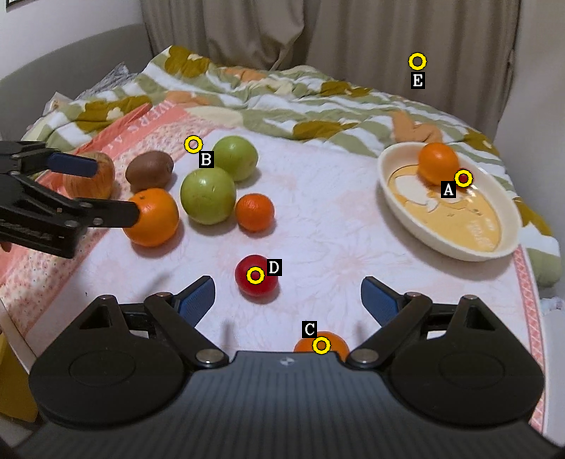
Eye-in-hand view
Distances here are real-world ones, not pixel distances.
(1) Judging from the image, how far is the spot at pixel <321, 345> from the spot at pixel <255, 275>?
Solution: Approximately 7.1cm
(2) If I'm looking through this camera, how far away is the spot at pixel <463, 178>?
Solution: Approximately 29.5cm
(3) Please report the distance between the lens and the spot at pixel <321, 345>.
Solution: Approximately 14.8cm
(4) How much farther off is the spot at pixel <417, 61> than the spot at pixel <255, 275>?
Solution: Approximately 87.4cm
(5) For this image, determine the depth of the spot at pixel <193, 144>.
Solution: Approximately 36.8cm
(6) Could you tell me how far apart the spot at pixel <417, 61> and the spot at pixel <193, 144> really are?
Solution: Approximately 128.3cm
